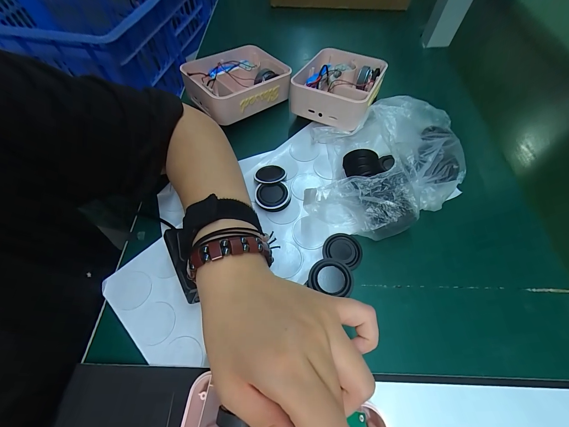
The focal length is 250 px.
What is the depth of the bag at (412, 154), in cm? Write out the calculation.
Endpoints: (304, 190), (455, 190)
Physical span ~ 16.7 cm
Apparent span = 455 - 304 = 151 px
Distance = focal length * physical span / apparent span = 250 * 16.7 / 151 = 27.6 cm
